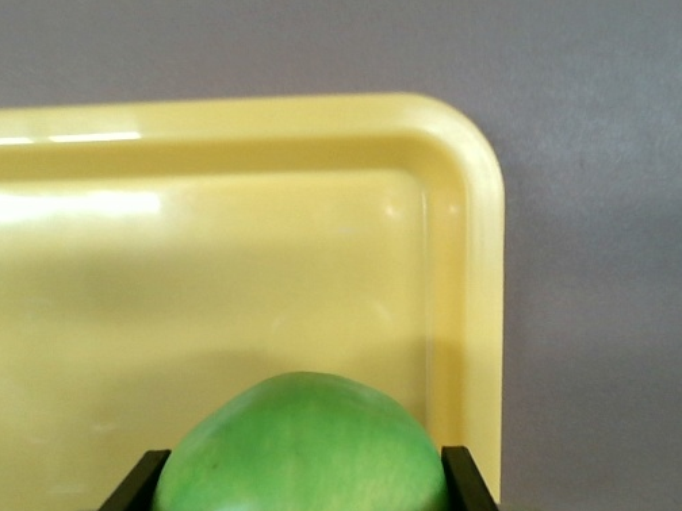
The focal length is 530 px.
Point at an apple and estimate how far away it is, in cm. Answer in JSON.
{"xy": [301, 485], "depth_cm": 11.6}
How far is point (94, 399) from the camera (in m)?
0.227
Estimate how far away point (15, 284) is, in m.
0.222
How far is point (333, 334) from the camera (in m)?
0.216
